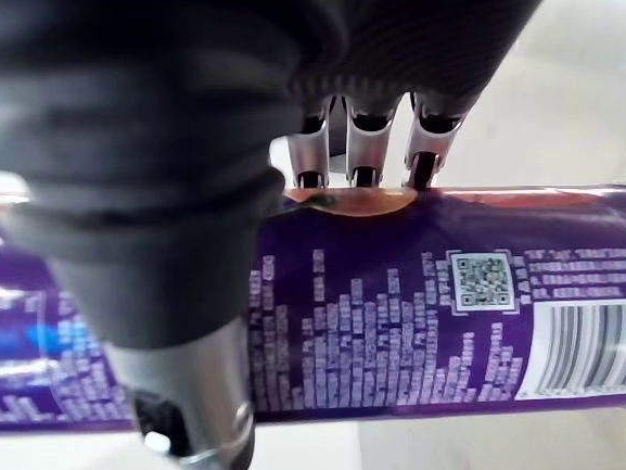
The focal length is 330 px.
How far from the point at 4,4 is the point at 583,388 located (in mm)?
143

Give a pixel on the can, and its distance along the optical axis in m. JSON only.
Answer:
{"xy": [459, 297], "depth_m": 0.088}

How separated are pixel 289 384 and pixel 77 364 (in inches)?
2.16

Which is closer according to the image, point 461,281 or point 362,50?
point 362,50

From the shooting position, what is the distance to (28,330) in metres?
0.080

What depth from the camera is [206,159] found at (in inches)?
1.86

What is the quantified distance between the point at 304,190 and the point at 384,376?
2.39 inches

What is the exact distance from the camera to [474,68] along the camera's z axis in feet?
0.226

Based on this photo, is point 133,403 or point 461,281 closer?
point 133,403

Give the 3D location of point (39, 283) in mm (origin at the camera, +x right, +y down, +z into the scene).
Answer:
(-70, 13, 82)

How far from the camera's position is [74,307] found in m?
0.082

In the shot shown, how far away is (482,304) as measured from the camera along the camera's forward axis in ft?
0.290

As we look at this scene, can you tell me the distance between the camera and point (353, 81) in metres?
0.070

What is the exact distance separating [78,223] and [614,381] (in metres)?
0.137

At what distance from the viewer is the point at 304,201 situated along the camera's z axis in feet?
0.329

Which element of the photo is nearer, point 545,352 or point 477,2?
point 477,2

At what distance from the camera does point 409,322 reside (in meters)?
0.087

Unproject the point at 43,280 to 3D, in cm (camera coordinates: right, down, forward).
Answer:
(-6.9, 1.2, 8.2)
